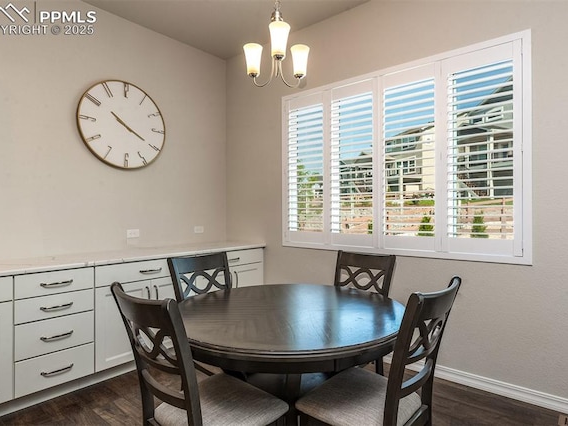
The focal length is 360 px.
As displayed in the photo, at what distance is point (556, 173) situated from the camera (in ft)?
7.48

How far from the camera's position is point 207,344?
145 cm

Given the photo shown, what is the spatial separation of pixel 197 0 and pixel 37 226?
91.6 inches

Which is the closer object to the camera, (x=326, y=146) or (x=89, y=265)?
(x=89, y=265)

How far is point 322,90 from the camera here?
11.5 feet

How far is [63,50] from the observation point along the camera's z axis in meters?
3.12

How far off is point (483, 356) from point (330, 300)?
1.37 meters

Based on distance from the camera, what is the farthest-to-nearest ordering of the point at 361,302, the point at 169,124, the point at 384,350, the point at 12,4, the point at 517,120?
the point at 169,124 → the point at 12,4 → the point at 517,120 → the point at 361,302 → the point at 384,350

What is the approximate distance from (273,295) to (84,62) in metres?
2.70

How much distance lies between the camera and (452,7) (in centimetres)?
270

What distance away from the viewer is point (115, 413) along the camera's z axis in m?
2.35

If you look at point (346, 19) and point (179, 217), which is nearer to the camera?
point (346, 19)

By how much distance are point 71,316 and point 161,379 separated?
2.69 feet

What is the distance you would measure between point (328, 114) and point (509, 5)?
5.15 feet

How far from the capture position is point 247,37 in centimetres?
385

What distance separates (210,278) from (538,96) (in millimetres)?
2480

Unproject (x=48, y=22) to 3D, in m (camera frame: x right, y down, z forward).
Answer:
(-1.93, -1.56, 3.03)

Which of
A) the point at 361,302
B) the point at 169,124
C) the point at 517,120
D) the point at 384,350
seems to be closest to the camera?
the point at 384,350

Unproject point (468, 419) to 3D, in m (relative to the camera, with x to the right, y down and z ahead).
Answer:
(1.13, 1.26, 2.21)

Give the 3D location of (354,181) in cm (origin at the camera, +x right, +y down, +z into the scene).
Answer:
(64, -28, 328)

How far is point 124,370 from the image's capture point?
117 inches

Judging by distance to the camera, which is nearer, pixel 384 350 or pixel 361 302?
pixel 384 350

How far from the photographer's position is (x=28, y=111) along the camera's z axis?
292cm
